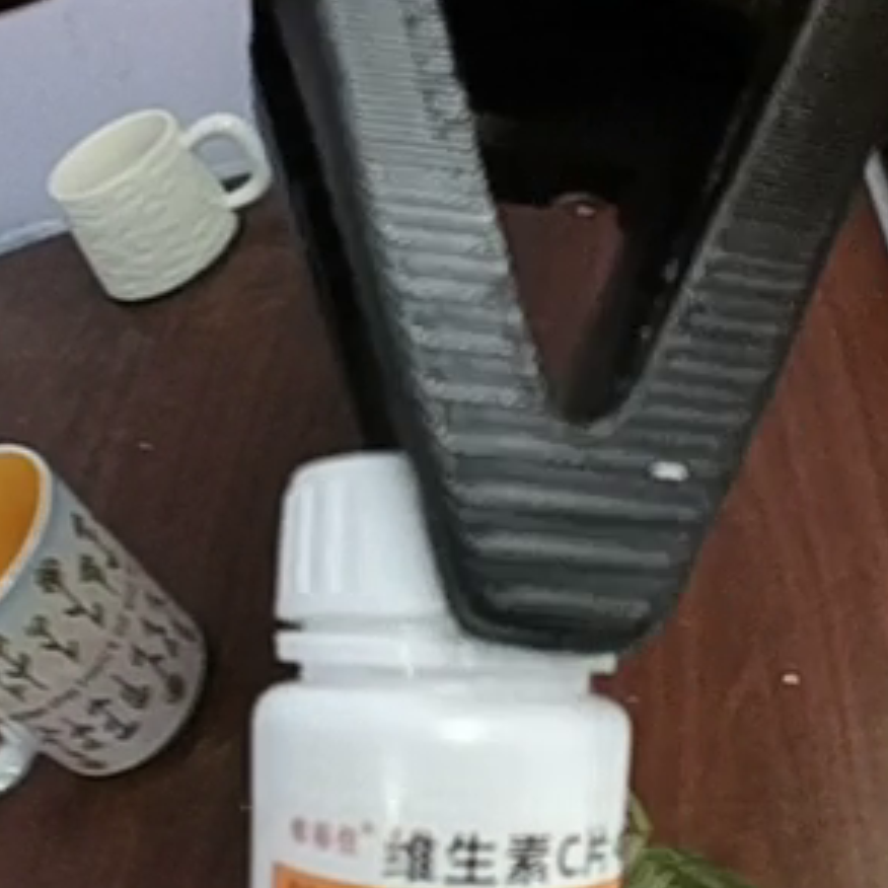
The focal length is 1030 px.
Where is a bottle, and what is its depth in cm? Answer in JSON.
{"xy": [436, 767], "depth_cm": 7.4}
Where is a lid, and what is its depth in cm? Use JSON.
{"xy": [363, 597], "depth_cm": 7.8}
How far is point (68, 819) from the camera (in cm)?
40.0
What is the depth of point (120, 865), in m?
0.378
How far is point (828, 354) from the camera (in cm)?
40.9
